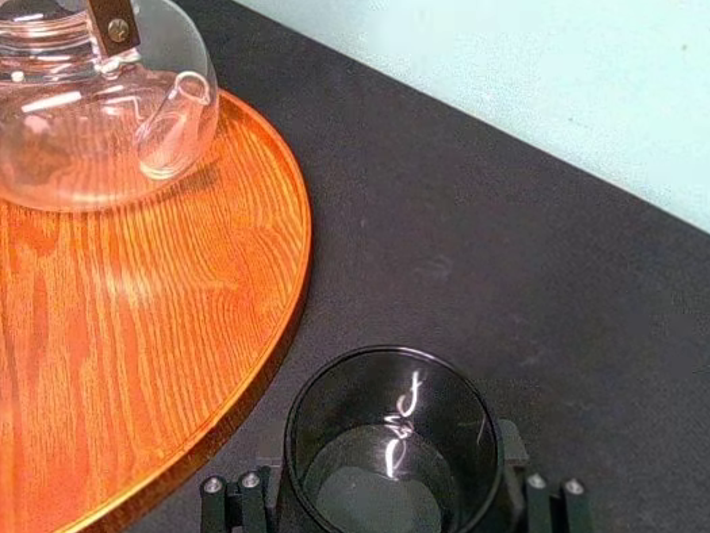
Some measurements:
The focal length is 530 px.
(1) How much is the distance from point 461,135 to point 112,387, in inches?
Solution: The distance is about 10.3 inches.
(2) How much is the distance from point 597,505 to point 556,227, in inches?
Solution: The distance is about 6.1 inches.
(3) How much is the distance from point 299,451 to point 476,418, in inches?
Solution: The distance is about 2.4 inches.
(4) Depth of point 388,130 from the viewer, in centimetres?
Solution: That's 36.3 centimetres.
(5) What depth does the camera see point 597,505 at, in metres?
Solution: Its depth is about 0.202 metres.
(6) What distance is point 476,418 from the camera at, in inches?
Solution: 6.9 inches, roughly.
